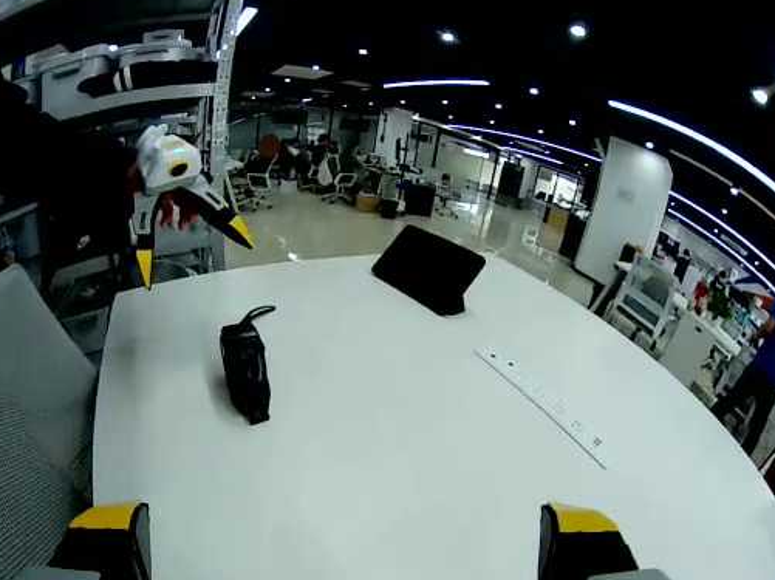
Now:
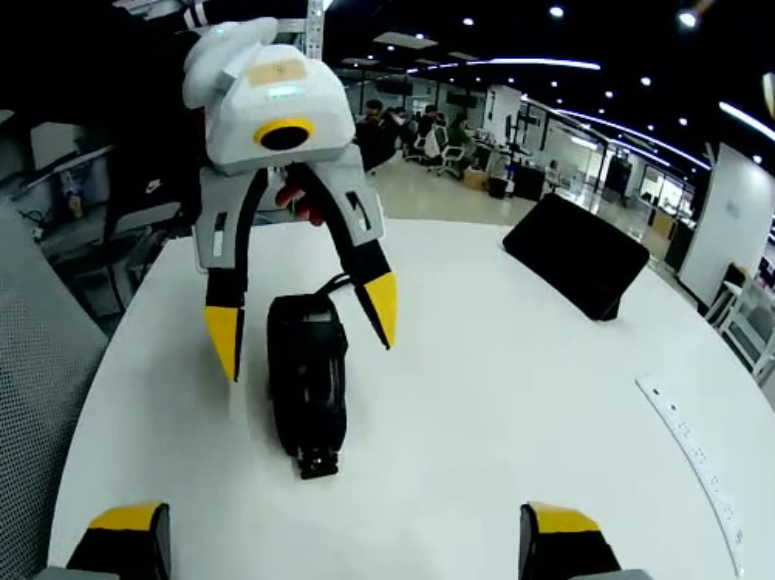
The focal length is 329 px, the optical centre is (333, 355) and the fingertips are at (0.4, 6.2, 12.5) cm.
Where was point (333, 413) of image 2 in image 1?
[263, 385]
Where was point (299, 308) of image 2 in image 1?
[236, 329]
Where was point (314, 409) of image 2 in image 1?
[254, 382]
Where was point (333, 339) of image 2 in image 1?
[258, 344]
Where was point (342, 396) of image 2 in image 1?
[267, 376]
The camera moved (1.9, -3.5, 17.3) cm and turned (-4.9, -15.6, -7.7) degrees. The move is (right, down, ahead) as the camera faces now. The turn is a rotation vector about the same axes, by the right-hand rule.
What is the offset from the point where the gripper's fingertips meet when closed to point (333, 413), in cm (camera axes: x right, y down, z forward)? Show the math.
Same point in image 1: (263, 385)
Lens distortion: small
Without the rotation = (263, 385) rotated by (4.9, 15.6, 7.7) degrees = (352, 353)
Shift in y = 353 - 413 = -60 px
Pixels from centre = 353 - 355 = -2 px
Depth = (focal length * move down - pixels from centre * move ahead) / shift = (329 * (-3.5) - (-2) * 17.3) / (-60) = (-1151.5 - (-34.6)) / (-60) = -1116.9 / (-60) = 18.6 cm
Right of the camera = (x - centre x) * depth / focal length = (333 - 333) * 18.6 / 329 = 0.0 cm
Down from the camera = (y - centre y) * depth / focal length = (413 - 355) * 18.6 / 329 = 3.3 cm
From the fingertips = (right, down, depth) - fingertips = (0.0, 3.3, 18.6) - (0.4, 6.2, 12.5) = (-0.4, -2.9, 6.1) cm
Would closing now pinch that exact spot? no
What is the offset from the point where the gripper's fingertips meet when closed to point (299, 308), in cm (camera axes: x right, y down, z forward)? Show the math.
Same point in image 1: (236, 329)
Lens distortion: too large to triangulate
Estimated depth ≈ 18.9 cm
Right of the camera = (x - centre x) * depth / focal length = (299 - 333) * 18.9 / 329 = -2.0 cm
Down from the camera = (y - centre y) * depth / focal length = (308 - 355) * 18.9 / 329 = -2.7 cm
From the fingertips = (right, down, depth) - fingertips = (-2.0, -2.7, 18.9) - (0.4, 6.2, 12.5) = (-2.4, -8.9, 6.4) cm
Would closing now pinch that exact spot? no
